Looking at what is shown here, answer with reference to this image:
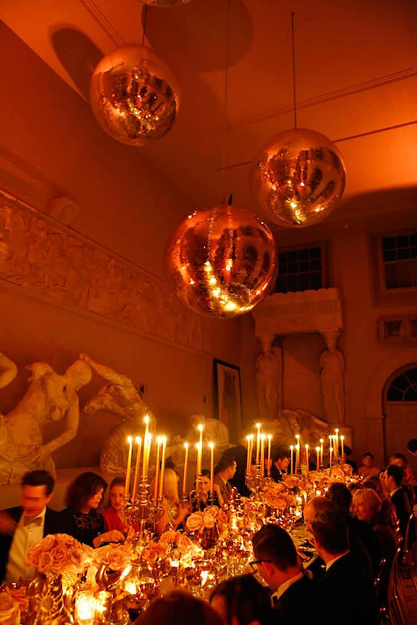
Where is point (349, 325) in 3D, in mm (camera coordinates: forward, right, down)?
(10992, 3608, 340)

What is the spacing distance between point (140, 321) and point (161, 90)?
506 cm

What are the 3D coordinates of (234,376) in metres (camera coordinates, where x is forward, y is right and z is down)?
(11.25, 0.69, 1.68)

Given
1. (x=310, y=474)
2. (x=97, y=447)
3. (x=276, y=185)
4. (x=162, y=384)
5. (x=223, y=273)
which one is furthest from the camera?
(x=162, y=384)

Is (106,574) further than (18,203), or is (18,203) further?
(18,203)

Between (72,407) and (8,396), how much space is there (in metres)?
0.78

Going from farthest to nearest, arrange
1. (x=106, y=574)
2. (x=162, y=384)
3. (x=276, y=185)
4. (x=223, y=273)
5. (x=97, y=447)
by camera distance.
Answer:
1. (x=162, y=384)
2. (x=97, y=447)
3. (x=276, y=185)
4. (x=223, y=273)
5. (x=106, y=574)

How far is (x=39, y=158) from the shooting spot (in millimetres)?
5863

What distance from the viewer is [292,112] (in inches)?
283

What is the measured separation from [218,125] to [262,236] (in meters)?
5.97

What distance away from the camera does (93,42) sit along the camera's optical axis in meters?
5.96

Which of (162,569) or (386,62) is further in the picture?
(386,62)

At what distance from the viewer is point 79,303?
6.25m

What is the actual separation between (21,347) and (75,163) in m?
2.94

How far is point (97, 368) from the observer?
5469mm

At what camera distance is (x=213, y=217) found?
2.41 m

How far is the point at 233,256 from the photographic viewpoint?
2.34 metres

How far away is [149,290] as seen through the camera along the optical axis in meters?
7.94

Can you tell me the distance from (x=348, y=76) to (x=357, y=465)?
8131 millimetres

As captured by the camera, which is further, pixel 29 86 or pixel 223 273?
pixel 29 86

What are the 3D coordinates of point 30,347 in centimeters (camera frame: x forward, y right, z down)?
(552, -228, 45)

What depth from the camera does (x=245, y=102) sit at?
701 cm

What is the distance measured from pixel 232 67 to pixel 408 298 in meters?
7.10
